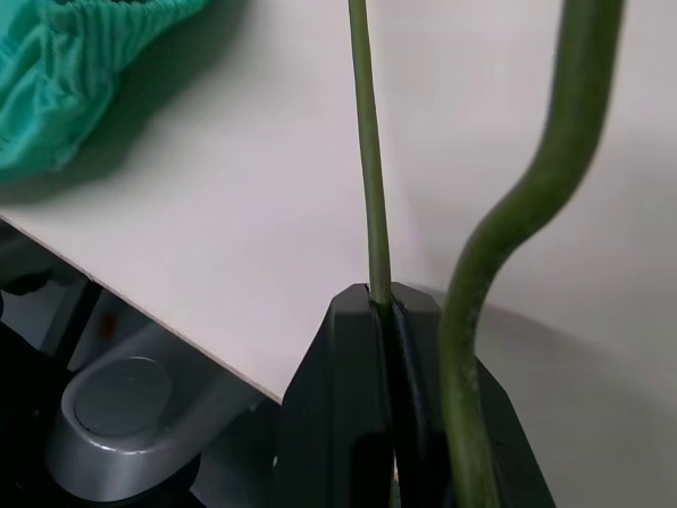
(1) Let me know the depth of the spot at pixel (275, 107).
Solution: I'd estimate 128 millimeters.
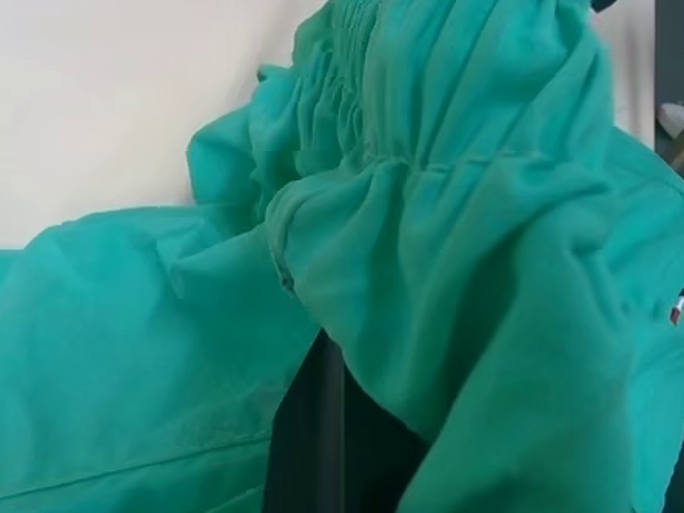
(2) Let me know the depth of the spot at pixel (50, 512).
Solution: I'd estimate 163 millimeters.
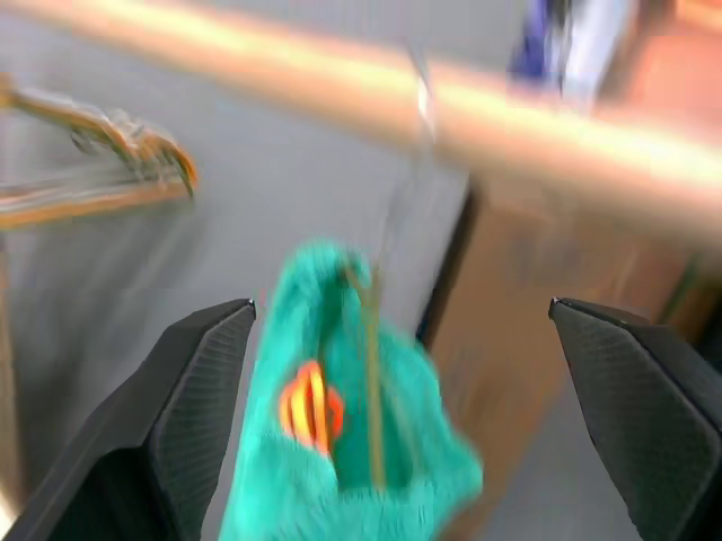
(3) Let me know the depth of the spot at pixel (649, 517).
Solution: I'd estimate 73 millimeters.
